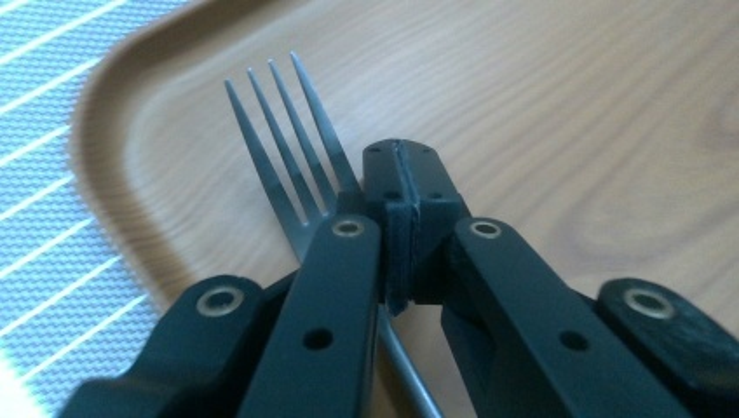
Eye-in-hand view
Operator: Assess if pixel (562, 77) is at a larger distance from the camera than pixel (185, 197). (Y/N)
Robot: Y
Operator: Need depth of pixel (713, 121) from the camera. Roughly is fine. Spell it out.
Robot: thirteen centimetres
Operator: depth check: pixel (119, 289) vs pixel (673, 220), which is farther
Robot: pixel (673, 220)
Operator: please estimate depth for pixel (105, 136)
Roughly is fine. Spell it out.
Robot: ten centimetres
